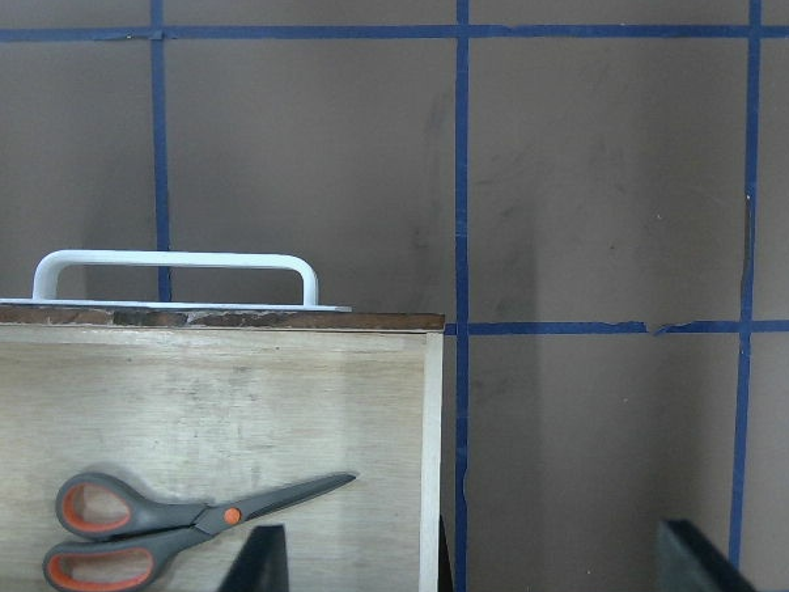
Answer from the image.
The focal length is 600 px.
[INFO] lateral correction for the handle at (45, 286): left
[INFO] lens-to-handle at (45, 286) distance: 35.9 cm
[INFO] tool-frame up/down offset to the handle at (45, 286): 5.5 cm up
